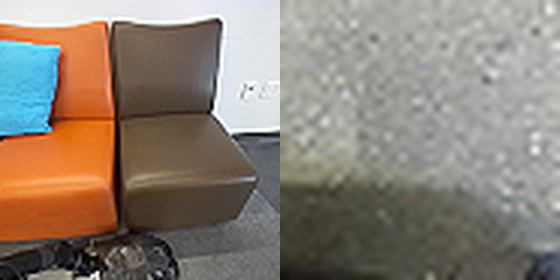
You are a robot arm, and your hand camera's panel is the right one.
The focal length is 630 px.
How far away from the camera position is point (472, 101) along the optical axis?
0.548 meters

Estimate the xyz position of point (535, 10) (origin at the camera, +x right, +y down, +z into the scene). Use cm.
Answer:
(9.3, -10.5, 50.7)

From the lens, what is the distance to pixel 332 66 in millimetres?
607

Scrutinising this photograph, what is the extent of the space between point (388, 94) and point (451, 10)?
100 millimetres

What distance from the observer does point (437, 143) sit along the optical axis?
57.2 centimetres

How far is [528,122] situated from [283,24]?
0.870 ft

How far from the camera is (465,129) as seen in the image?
0.556 metres

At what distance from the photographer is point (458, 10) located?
53.7 centimetres

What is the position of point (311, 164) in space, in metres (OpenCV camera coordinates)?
(-0.110, 0.024, 0.643)

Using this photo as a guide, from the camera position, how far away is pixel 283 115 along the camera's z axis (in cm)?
64.7

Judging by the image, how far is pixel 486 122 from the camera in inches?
21.50

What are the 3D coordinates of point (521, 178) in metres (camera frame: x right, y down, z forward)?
(0.086, 0.032, 0.541)

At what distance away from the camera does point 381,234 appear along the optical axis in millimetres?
620

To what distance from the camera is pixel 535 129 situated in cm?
52.7
